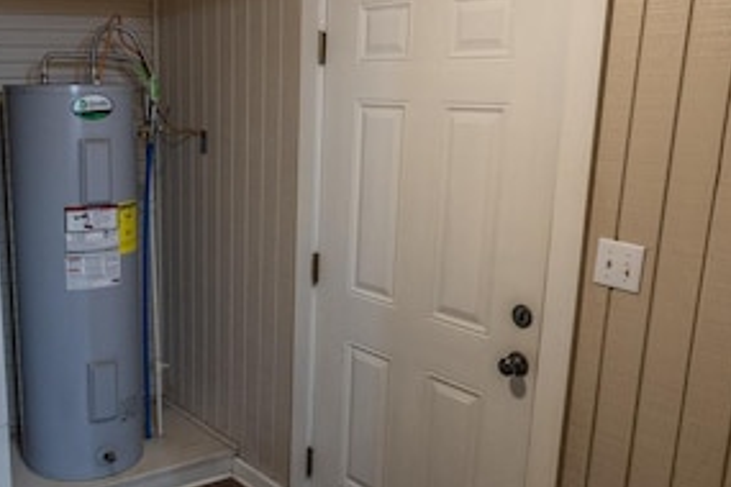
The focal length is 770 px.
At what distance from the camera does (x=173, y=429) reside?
3.42 metres

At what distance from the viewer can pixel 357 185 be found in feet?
8.46

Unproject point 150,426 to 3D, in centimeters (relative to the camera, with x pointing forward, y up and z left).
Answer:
(332, -82, 96)

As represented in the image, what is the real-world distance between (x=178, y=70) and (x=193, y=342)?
1.23 m

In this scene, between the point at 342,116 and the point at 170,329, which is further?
the point at 170,329

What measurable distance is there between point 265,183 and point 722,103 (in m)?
1.58

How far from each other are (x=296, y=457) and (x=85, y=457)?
838mm

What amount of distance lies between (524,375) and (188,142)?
71.6 inches

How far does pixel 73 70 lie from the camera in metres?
3.28

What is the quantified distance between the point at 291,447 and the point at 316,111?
4.12ft

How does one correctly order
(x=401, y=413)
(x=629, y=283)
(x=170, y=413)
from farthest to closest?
(x=170, y=413)
(x=401, y=413)
(x=629, y=283)

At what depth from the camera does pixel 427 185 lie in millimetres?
2380

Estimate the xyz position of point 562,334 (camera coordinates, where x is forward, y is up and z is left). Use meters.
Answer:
(2.09, -0.23, -0.47)

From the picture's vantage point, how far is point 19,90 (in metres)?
2.66

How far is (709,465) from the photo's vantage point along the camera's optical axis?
1883 millimetres

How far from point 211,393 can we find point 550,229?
6.10 feet

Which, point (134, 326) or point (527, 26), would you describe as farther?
point (134, 326)

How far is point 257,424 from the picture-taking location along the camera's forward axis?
3131 mm

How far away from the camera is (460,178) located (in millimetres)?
2294

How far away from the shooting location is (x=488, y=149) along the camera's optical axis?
2.22m

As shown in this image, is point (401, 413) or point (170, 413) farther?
point (170, 413)

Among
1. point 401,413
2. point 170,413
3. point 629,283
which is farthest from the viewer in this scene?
point 170,413

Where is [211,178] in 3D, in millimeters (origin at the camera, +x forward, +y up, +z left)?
(3223, 277, 657)
